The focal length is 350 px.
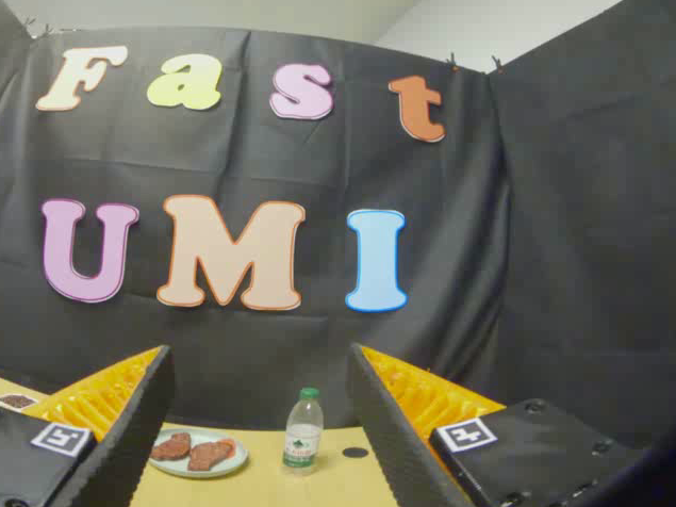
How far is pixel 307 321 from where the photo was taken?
0.851 metres

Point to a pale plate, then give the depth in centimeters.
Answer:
(199, 473), 46.7 centimeters

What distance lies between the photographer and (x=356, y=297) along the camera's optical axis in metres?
0.873

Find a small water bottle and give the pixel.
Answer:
(303, 429)

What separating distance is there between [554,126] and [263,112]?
87.2 cm

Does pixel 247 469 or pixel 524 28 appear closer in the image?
pixel 247 469

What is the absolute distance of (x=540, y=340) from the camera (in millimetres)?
775

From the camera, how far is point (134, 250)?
0.779m

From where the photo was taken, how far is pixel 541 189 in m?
0.872

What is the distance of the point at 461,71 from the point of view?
1081 mm

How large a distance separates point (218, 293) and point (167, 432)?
16.19 inches

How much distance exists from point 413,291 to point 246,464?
621 mm

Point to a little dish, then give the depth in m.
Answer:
[16,402], 0.465 m

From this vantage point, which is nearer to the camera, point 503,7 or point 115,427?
point 115,427

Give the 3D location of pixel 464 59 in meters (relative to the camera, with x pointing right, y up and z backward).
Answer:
(0.721, 1.103, -1.465)

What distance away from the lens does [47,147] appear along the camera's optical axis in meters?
0.724

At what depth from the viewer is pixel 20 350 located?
0.655 meters

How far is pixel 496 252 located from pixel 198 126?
0.941 meters

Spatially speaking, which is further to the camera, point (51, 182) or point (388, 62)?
point (388, 62)

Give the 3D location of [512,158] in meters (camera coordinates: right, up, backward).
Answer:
(0.576, 0.323, -0.987)
